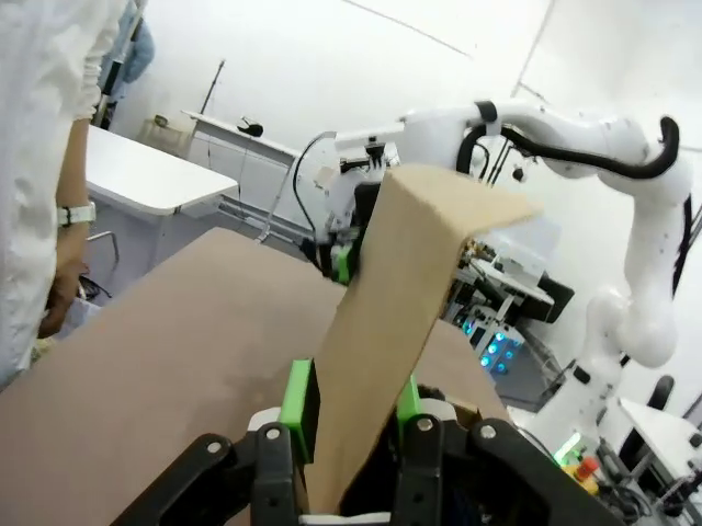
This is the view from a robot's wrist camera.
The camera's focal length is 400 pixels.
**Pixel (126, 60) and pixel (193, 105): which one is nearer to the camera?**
Pixel (126, 60)

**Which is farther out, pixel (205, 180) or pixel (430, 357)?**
Pixel (205, 180)

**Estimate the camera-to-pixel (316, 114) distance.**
~3.73 m

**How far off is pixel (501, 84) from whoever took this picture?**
~3.60 m

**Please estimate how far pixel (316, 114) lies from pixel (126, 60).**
~2.17 m

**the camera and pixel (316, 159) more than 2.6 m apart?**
Yes

